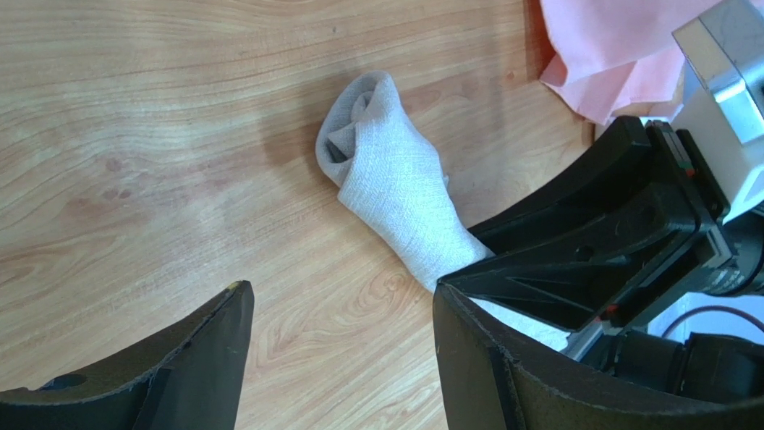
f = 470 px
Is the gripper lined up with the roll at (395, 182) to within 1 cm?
No.
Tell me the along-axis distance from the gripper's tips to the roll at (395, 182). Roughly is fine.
To be level with the roll at (395, 182), the gripper must still advance 8 cm.
